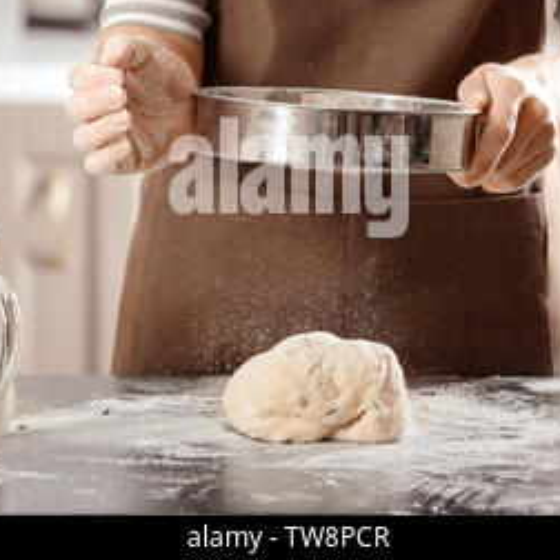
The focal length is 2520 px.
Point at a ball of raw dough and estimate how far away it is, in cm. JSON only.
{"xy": [318, 392], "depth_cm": 215.6}
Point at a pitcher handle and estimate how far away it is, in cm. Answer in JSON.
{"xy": [5, 332], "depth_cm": 208.0}
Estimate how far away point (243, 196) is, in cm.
264.8
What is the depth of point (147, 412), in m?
2.221
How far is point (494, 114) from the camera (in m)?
2.220
